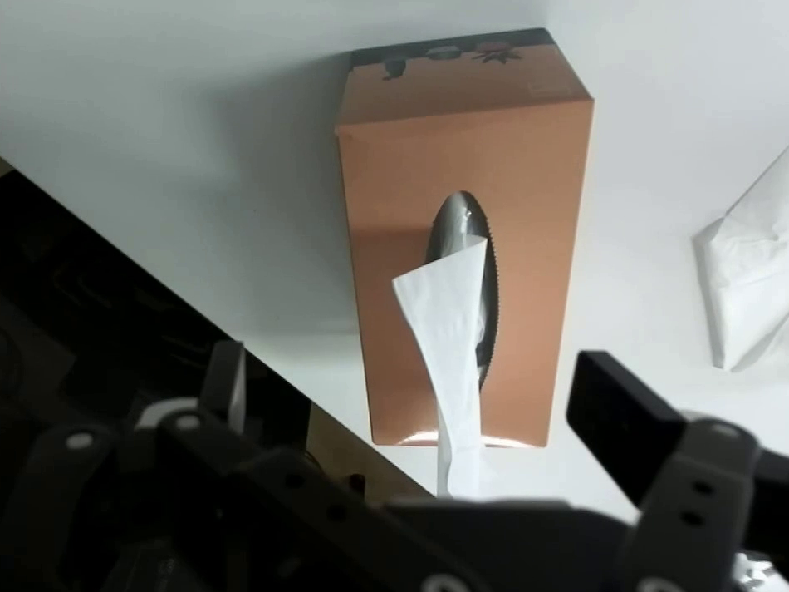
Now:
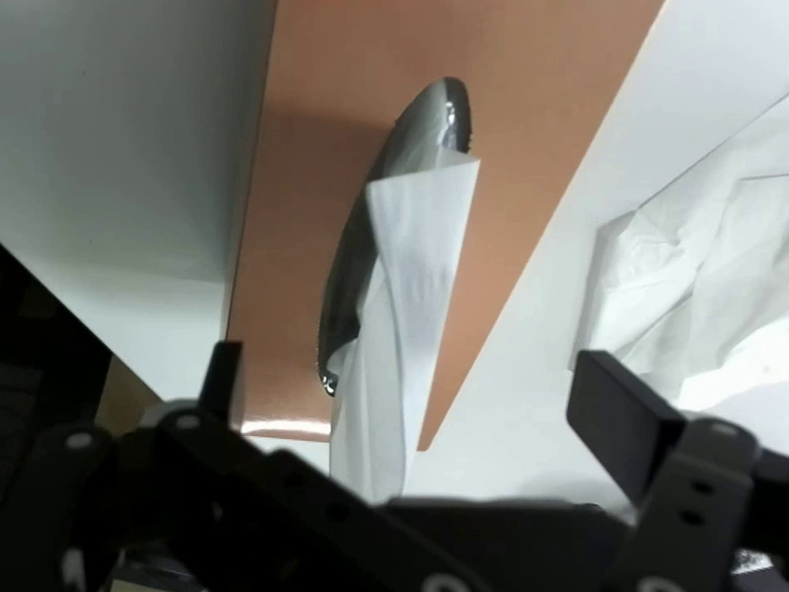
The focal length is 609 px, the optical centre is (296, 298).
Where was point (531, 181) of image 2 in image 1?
[545, 239]
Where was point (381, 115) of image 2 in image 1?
[423, 220]
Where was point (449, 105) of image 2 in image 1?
[464, 207]
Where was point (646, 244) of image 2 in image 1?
[743, 243]
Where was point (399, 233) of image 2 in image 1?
[421, 301]
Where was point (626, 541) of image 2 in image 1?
on the gripper
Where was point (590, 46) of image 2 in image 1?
[549, 152]
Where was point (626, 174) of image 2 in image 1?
[701, 189]
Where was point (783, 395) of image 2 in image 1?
out of view
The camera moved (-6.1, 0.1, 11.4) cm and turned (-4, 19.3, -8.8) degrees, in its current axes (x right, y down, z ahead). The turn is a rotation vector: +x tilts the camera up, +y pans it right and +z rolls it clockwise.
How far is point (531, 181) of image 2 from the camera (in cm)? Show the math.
Match in image 1: (545, 239)
Lens distortion: small
With the camera's turn undone = (545, 239) rotated by (4, -19.3, 8.8) degrees = (338, 223)
Disparity in x = 338 - 531 = -193 px
Pixels from centre = 338 - 296 = 42 px
Depth = (focal length · move right - pixels from centre · move ahead) / disparity = (609 · (-6.1) - 42 · 11.4) / (-193) = (-3714.9 - 478.8) / (-193) = -4193.7 / (-193) = 21.7 cm
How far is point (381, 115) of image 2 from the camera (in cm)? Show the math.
Match in image 1: (423, 220)
Lens distortion: small
With the camera's turn undone = (423, 220) rotated by (4, -19.3, 8.8) degrees = (230, 182)
Disparity in x = 230 - 381 = -151 px
Pixels from centre = 230 - 296 = -66 px
Depth = (focal length · move right - pixels from centre · move ahead) / disparity = (609 · (-6.1) - (-66) · 11.4) / (-151) = (-3714.9 - (-752.4)) / (-151) = -2962.5 / (-151) = 19.6 cm
